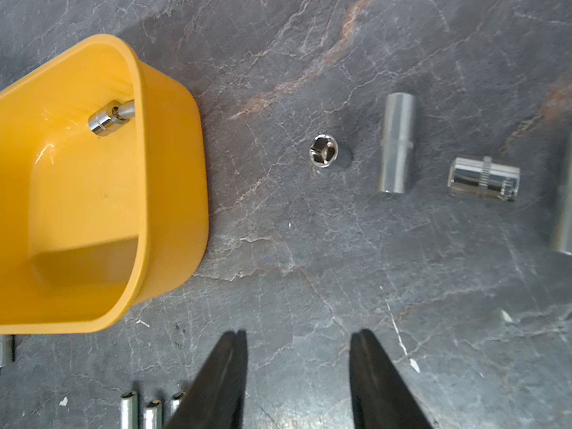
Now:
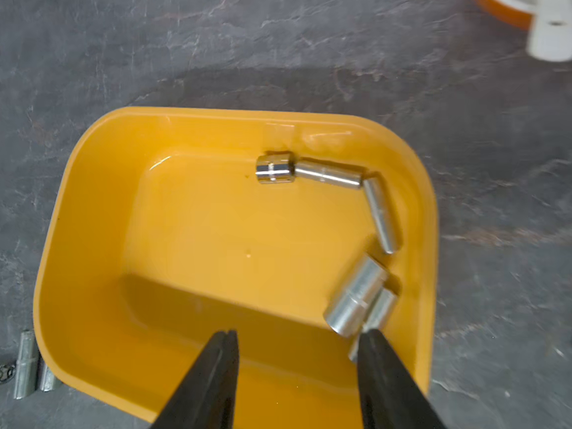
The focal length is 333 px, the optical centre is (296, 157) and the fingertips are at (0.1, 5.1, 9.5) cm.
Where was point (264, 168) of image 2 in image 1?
[94, 122]
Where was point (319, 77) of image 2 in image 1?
[133, 33]
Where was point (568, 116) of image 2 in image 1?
out of view
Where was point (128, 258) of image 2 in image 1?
[33, 241]
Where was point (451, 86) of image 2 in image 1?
out of view
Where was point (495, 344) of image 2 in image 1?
[275, 187]
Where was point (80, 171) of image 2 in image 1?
out of view
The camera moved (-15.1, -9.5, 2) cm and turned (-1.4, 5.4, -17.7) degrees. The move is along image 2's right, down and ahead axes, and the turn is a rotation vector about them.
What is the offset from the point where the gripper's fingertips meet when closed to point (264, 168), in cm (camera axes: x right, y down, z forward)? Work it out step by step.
Same point in image 1: (94, 122)
Lens distortion: small
With the camera's turn undone = (94, 122) rotated by (1.4, -5.4, 17.7) degrees = (71, 42)
Disparity in x = 71 - 264 = -193 px
Pixels from centre = 71 - 296 = -225 px
Depth = (focal length · move right - pixels from centre · move ahead) / disparity = (333 · (-15.1) - (-225) · 2) / (-193) = (-5028.3 - (-450)) / (-193) = -4578.3 / (-193) = 23.7 cm
Right of the camera = (x - centre x) · depth / focal length = (264 - 296) · 23.7 / 333 = -2.3 cm
Down from the camera = (y - centre y) · depth / focal length = (168 - 157) · 23.7 / 333 = 0.8 cm
Offset = (right, down, depth) - fingertips = (-2.3, 0.8, 23.7) - (0.1, 5.1, 9.5) = (-2.4, -4.3, 14.2) cm
Between the fingers? no
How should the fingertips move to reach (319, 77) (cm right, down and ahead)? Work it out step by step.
Same point in image 1: (133, 33)
Lens distortion: small
With the camera's turn undone = (133, 33) rotated by (1.4, -5.4, 17.7) degrees = (141, -34)
Disparity in x = 141 - 319 = -178 px
Pixels from centre = 141 - 296 = -155 px
Depth = (focal length · move right - pixels from centre · move ahead) / disparity = (333 · (-15.1) - (-155) · 2) / (-178) = (-5028.3 - (-310)) / (-178) = -4718.3 / (-178) = 26.5 cm
Right of the camera ≈ 1.8 cm
Down from the camera ≈ -5.9 cm
Offset = (right, down, depth) - fingertips = (1.8, -5.9, 26.5) - (0.1, 5.1, 9.5) = (1.7, -11.0, 17.0) cm
Between the fingers? no
